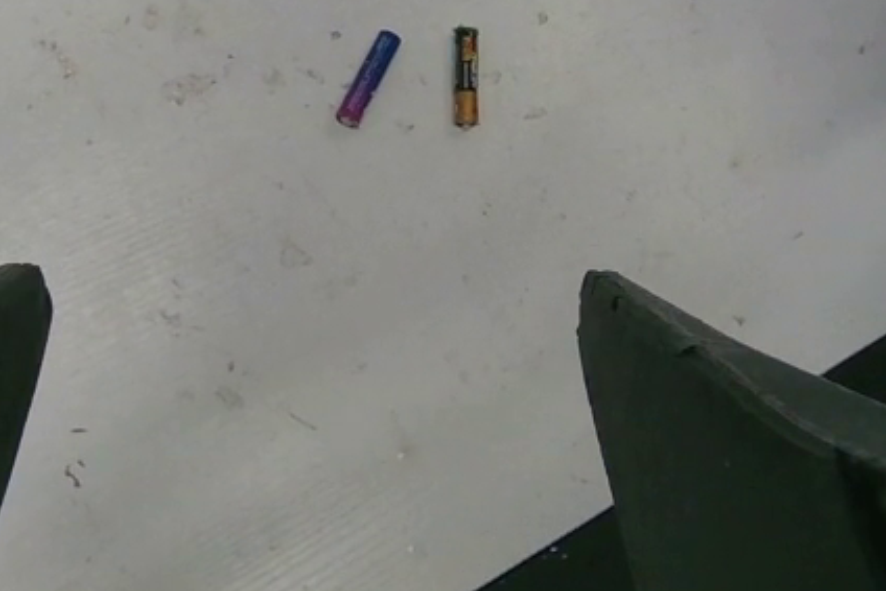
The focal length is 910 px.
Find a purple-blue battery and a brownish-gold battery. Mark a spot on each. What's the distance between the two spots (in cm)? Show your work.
Purple-blue battery: at (368, 78), depth ≈ 37.1 cm
Brownish-gold battery: at (467, 117), depth ≈ 37.8 cm
Difference in the image plane ≈ 4.4 cm
Depth difference = 37.8 − 37.1 = 0.7 cm
Straight-line distance = √(difference in the image plane² + depth difference²) = √(4.4² + 0.7²) = 4.5 cm
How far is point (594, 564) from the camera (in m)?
0.36
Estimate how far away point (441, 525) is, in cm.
34.9
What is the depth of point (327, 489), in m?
0.34
